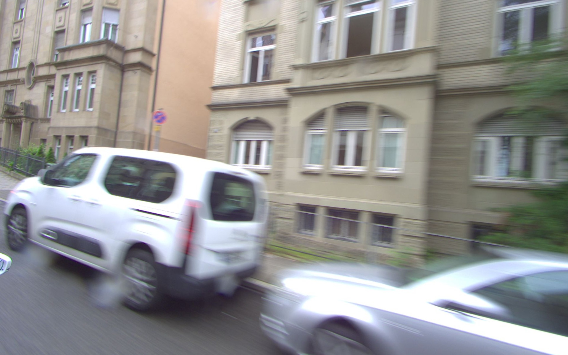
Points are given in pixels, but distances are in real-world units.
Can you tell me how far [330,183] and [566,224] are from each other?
5.59 metres

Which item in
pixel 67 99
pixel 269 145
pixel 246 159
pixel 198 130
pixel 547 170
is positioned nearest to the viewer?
pixel 547 170

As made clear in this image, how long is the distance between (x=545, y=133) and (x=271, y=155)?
819 centimetres

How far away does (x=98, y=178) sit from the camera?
12.7ft

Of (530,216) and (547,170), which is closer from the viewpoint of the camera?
(530,216)

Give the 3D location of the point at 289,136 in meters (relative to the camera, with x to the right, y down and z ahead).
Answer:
(0.14, -1.56, 9.60)

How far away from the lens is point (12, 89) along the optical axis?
19608 millimetres

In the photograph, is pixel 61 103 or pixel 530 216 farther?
pixel 61 103

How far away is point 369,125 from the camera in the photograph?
8.47 meters

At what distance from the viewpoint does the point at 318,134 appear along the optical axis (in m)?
9.44

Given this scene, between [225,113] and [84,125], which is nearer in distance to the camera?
[225,113]

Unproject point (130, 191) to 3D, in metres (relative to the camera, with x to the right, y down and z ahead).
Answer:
(-1.85, 0.07, 3.48)

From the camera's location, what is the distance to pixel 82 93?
48.4ft

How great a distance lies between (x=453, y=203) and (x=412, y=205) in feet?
4.89

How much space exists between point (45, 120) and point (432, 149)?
2101cm

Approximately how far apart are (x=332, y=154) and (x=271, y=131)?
3.29 meters

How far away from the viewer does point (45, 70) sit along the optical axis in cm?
1816

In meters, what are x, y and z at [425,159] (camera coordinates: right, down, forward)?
(3.67, -0.66, 7.66)

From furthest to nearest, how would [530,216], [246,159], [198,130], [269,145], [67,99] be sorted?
[198,130] → [67,99] → [246,159] → [269,145] → [530,216]

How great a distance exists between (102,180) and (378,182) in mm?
6654

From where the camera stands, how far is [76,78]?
1530cm

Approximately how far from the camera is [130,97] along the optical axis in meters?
14.8

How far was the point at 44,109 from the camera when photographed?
17913 millimetres
